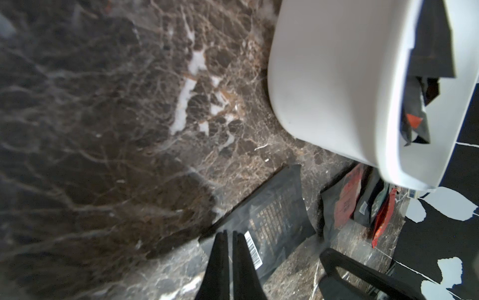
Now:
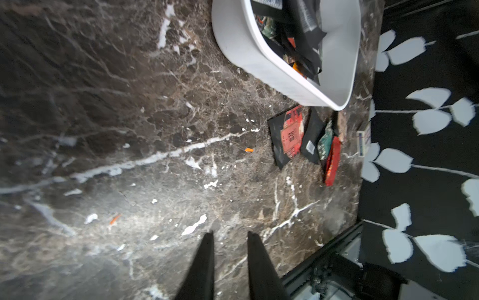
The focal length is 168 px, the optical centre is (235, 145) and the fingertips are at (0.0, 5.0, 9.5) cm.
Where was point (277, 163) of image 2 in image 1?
[324, 240]
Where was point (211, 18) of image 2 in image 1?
[268, 70]
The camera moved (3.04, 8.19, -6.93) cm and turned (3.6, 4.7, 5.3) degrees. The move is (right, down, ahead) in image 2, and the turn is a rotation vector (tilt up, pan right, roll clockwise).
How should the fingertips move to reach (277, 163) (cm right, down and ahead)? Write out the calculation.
In image 1: (324, 240)
Lens distortion: small
With the camera's turn undone = (324, 240) rotated by (-3.6, -4.7, -5.3) degrees = (319, 242)
Parallax in y = 242 − 163 = 79 px
Pixels from centre = 242 − 145 = 97 px
Depth = (focal length × move down − pixels from centre × move ahead) / parallax = (168 × 8.19 − 97 × (-6.93)) / 79 = (1375.92 − (-672.21)) / 79 = 2048.13 / 79 = 25.9 cm
Right of the camera ≈ 6.6 cm
Down from the camera ≈ 2.6 cm
Offset = (right, down, depth) − fingertips = (6.6, 2.6, 25.9) − (0.0, 5.0, 9.5) = (6.6, -2.4, 16.4) cm
Between the fingers? no
